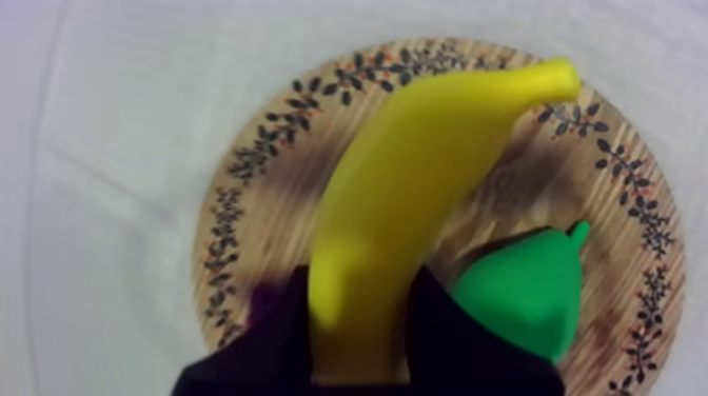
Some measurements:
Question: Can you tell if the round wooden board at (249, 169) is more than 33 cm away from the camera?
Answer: No.

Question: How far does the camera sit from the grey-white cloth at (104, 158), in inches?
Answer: 11.1 in.

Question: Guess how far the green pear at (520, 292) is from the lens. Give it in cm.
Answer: 18.2 cm.

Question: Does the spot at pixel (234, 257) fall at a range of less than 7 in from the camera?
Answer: No.

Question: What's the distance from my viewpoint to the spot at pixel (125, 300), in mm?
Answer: 295 mm.

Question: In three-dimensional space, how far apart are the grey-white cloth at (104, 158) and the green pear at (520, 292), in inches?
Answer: 12.1 in.

